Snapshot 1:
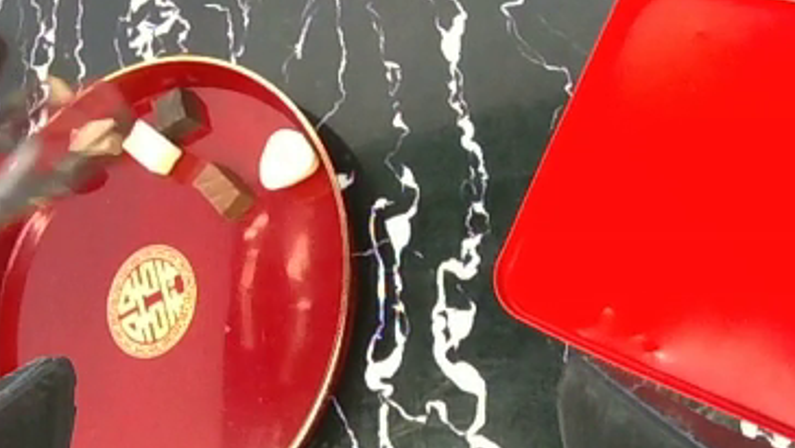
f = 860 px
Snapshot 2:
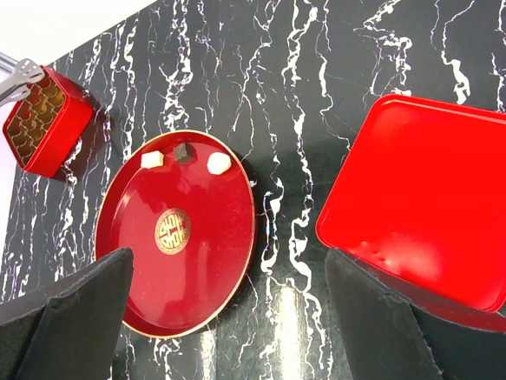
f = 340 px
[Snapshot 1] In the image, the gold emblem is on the left.
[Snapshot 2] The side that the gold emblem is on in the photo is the left.
